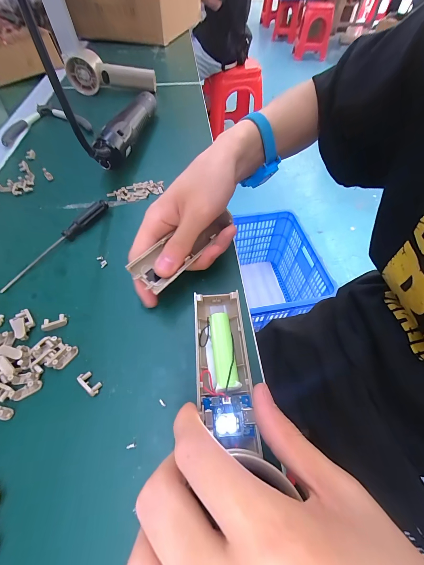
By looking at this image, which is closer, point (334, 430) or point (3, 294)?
point (3, 294)

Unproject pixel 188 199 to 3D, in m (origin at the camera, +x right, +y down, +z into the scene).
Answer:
(-0.018, -0.066, 0.187)

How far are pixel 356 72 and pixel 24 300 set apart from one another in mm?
385

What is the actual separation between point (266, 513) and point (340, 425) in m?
0.260

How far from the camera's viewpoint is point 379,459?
0.254m

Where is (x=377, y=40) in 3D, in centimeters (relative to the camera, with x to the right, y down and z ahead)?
(15.7, -22.9, 22.4)

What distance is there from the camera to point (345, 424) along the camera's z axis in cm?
28.1

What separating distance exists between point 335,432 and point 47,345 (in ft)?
1.040

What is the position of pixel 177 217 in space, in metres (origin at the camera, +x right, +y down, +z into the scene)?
(-0.029, -0.055, 0.201)

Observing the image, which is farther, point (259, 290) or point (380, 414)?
point (259, 290)

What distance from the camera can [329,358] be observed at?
32.2 cm

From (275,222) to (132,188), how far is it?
28.81 inches

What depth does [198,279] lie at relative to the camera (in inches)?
8.69

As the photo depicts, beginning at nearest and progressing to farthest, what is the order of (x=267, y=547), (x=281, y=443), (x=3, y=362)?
(x=267, y=547)
(x=281, y=443)
(x=3, y=362)

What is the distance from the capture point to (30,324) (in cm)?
19.6

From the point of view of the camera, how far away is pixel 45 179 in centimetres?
31.0

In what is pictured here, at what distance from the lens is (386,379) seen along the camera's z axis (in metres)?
0.286

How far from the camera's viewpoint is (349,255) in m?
1.152

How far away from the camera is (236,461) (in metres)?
0.099

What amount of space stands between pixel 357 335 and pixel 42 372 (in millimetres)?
350

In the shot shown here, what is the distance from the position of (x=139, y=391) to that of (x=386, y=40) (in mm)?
372

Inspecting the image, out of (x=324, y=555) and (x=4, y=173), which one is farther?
(x=4, y=173)

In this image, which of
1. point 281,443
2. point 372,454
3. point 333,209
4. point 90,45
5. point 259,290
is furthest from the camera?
point 333,209
